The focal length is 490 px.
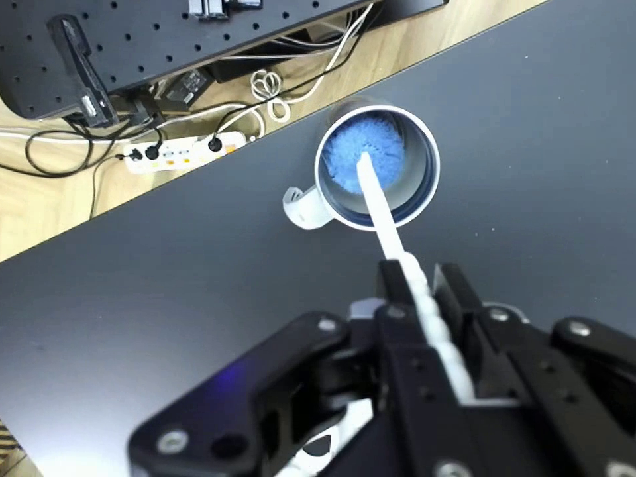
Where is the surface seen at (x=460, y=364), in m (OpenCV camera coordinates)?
(0.039, 0.034, 0.131)

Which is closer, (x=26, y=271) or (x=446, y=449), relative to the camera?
(x=446, y=449)

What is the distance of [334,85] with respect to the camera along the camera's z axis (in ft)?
4.101

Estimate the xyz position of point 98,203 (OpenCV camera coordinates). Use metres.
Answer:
(-0.605, -0.098, 1.363)

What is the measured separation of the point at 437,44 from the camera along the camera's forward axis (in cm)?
121.4

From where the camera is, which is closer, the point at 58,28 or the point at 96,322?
the point at 58,28

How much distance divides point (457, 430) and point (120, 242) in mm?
579

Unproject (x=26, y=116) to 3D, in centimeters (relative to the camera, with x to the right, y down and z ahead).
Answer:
(-29.2, -12.2, 49.8)

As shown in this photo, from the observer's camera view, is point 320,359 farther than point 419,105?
No

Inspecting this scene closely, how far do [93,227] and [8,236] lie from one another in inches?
40.29

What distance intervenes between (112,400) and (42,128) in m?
0.954

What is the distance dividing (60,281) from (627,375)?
2.093ft

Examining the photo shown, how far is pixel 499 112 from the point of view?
53.0cm

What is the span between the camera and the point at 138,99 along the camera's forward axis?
544 mm

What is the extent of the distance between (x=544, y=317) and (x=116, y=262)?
53.2 centimetres

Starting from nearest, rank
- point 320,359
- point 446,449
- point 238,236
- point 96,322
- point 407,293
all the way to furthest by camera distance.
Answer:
point 446,449, point 320,359, point 407,293, point 238,236, point 96,322

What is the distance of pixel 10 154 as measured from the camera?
52.94 inches

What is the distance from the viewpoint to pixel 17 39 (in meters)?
0.477

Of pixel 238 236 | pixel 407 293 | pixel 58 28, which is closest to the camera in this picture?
pixel 407 293

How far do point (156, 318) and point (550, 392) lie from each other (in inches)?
23.22

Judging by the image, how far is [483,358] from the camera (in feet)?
0.386

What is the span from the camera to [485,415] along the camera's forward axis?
0.092 metres

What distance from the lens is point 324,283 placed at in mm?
596
